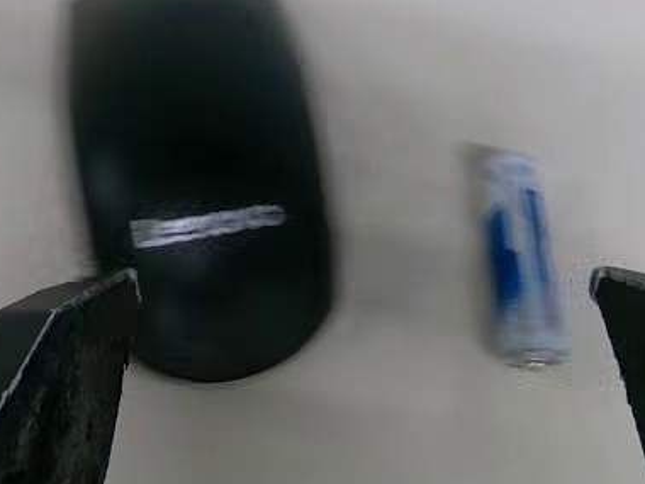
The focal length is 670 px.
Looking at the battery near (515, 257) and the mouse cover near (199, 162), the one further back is the battery.
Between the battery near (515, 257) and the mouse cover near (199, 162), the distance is 0.08 m.
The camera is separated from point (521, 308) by 0.15 m.
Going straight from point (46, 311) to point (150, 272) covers 0.06 m.
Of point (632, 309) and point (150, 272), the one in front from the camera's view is point (632, 309).
